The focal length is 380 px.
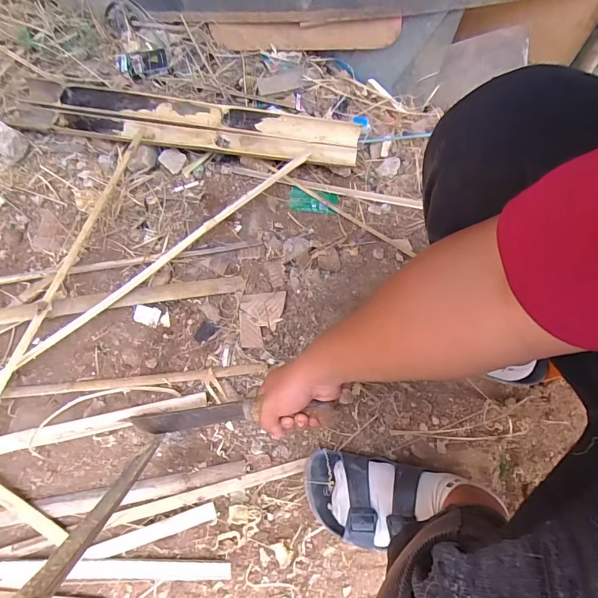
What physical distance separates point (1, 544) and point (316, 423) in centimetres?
50.6

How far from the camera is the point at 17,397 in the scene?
2.095 feet

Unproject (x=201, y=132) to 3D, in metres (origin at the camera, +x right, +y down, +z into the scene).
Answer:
(-0.207, -0.353, 0.802)

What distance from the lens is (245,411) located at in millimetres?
495

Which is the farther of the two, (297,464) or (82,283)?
(82,283)

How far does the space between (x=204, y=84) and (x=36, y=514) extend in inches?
35.05

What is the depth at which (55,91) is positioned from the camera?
33.52 inches

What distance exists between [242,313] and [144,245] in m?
0.255

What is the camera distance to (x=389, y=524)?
49.4cm

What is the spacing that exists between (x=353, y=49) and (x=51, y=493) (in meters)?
1.018

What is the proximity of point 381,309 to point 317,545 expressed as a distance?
40.8 cm

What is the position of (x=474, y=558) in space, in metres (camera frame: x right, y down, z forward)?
(0.105, 0.155, 0.227)

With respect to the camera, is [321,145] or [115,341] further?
[321,145]

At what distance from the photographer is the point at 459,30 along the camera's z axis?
0.776m

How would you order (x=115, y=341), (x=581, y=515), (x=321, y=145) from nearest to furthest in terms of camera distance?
(x=581, y=515) → (x=115, y=341) → (x=321, y=145)

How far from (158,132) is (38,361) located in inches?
20.00

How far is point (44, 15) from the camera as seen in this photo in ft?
3.038

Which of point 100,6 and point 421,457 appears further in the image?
point 100,6

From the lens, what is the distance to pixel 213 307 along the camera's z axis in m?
0.683

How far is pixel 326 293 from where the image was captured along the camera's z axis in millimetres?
693

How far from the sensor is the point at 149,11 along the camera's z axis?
3.255ft

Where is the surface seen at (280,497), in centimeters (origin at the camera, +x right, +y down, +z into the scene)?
(-2.7, 29.4, 56.2)

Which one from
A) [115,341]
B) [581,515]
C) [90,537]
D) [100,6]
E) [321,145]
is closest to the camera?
[581,515]
